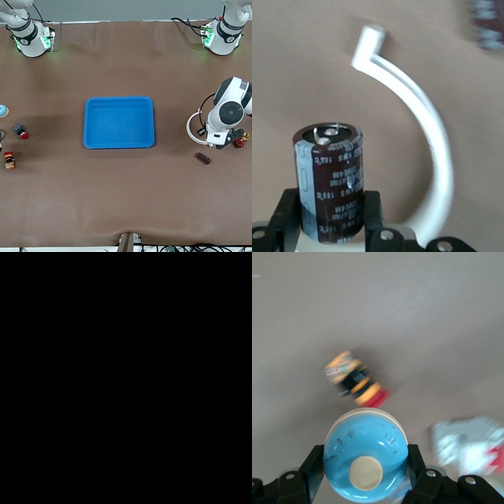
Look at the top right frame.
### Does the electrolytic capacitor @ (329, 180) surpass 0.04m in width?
no

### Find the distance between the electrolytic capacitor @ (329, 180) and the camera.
About 13.7cm from the camera.

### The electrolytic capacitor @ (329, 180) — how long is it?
Probably 5.3cm.

